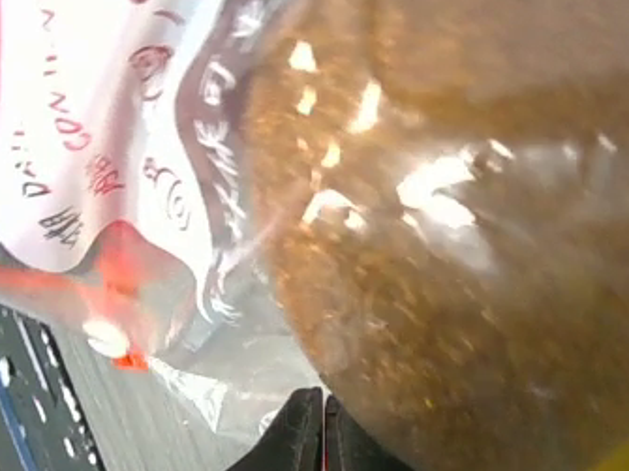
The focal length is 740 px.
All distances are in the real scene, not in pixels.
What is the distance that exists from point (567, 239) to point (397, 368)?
0.03 m

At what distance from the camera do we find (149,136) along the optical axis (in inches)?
4.18

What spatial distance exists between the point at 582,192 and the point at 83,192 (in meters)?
0.07

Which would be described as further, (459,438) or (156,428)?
(156,428)

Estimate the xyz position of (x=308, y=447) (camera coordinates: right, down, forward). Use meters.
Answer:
(-0.001, 0.033, 0.112)

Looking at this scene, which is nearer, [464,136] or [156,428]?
[464,136]

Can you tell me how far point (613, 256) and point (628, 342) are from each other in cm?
1.2

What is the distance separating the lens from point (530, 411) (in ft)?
0.33

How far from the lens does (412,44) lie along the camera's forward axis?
0.10 metres

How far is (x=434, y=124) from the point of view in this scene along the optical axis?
0.318 feet

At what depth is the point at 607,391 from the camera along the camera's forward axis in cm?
9.8

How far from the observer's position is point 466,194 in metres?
0.10

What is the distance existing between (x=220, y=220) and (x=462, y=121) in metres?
0.04

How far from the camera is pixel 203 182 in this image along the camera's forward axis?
108 mm

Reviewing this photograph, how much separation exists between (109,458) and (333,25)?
0.26 meters

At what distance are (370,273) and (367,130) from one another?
0.02 meters

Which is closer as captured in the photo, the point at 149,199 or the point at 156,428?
the point at 149,199

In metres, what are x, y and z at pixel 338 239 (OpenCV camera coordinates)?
(0.003, 0.001, 0.101)

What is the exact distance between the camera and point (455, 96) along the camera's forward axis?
9.7 cm

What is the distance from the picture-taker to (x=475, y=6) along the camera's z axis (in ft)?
0.32

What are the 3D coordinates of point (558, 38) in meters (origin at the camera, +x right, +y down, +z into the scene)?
(0.031, -0.025, 0.097)
